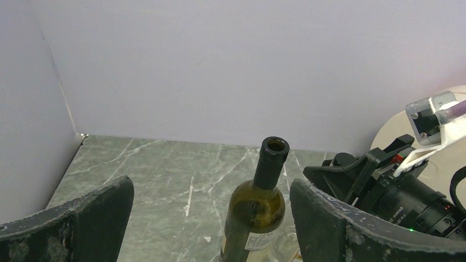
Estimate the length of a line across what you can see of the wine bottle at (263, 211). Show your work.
Physical size ~ 7.0 cm
Endpoints: (229, 204), (283, 216)
Size in pixels = sqrt((283 - 229)**2 + (216 - 204)**2) = 55 px
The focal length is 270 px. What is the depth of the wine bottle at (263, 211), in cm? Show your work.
Depth = focal length * physical size / size in pixels = 270 * 7.0 / 55 = 34.4 cm
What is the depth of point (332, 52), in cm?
55.2
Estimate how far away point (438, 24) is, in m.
0.509
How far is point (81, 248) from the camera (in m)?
0.091
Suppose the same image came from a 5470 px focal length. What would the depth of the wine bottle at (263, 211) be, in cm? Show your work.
Depth = focal length * physical size / size in pixels = 5470 * 7.0 / 55 = 696.2 cm
